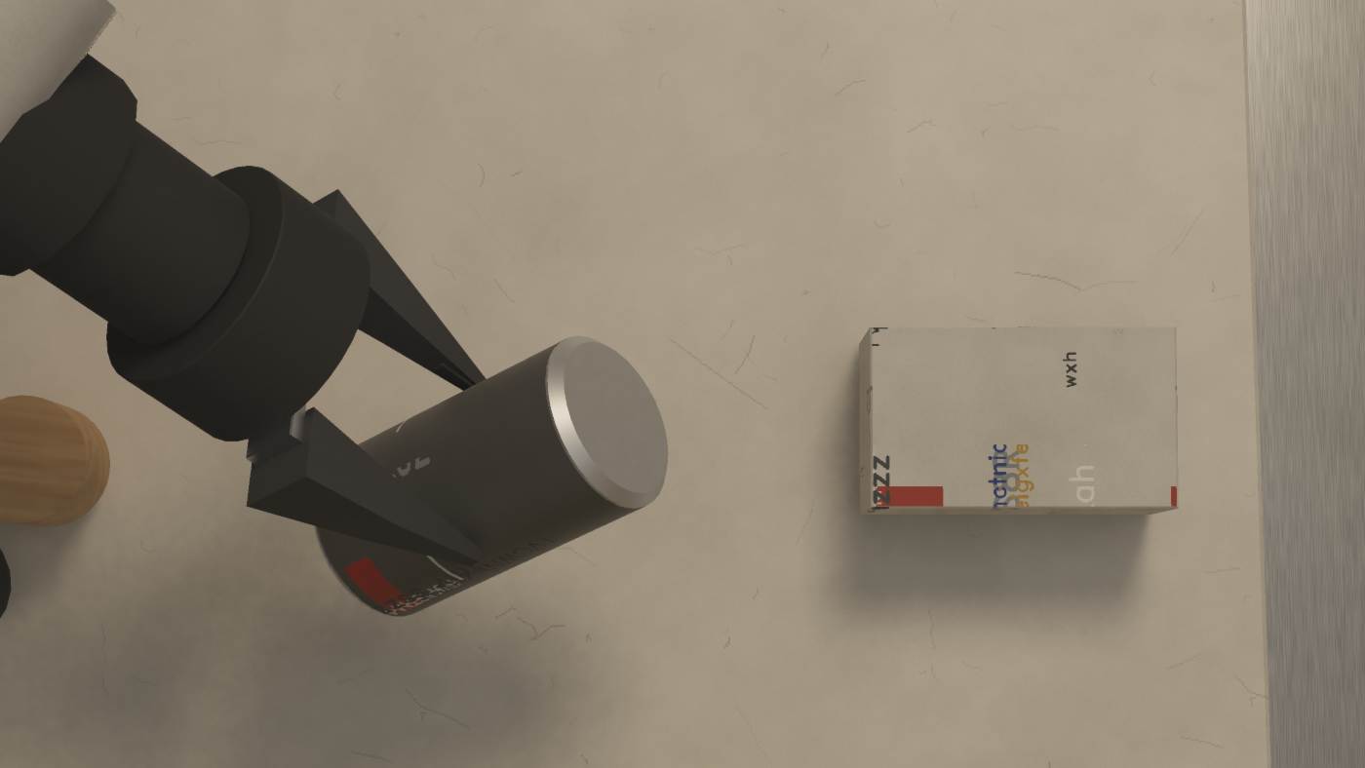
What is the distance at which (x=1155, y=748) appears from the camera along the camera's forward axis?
121.8cm

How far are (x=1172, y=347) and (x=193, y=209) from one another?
1.324 feet

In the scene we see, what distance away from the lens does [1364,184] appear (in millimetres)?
2007

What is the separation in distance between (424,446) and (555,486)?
57mm

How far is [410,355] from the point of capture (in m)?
1.08

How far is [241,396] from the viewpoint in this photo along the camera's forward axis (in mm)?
978

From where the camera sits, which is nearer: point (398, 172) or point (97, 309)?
point (97, 309)

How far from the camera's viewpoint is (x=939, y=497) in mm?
1153

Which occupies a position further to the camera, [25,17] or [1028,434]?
[1028,434]

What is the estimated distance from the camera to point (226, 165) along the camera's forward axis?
48.69 inches

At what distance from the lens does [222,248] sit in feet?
3.17

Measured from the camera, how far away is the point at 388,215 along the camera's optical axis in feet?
4.05

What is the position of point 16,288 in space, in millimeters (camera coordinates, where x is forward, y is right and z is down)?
(1233, -277, -40)

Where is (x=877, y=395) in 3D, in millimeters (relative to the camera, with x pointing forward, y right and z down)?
(1156, 76, 4)

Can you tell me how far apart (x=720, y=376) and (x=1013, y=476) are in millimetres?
142

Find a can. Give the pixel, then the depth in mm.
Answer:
(512,472), 1039 mm

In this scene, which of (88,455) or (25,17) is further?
(88,455)
